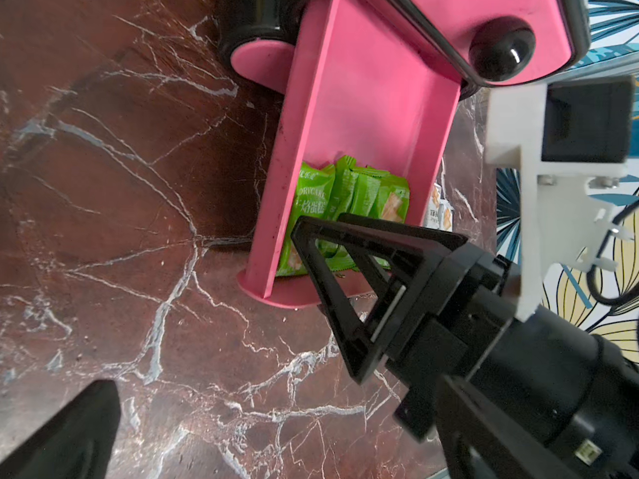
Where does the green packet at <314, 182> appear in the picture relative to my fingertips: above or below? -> above
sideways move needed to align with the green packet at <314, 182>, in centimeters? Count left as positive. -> -2.5
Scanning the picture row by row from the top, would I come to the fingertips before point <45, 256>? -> no
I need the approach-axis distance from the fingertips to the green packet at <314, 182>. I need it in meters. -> 0.128
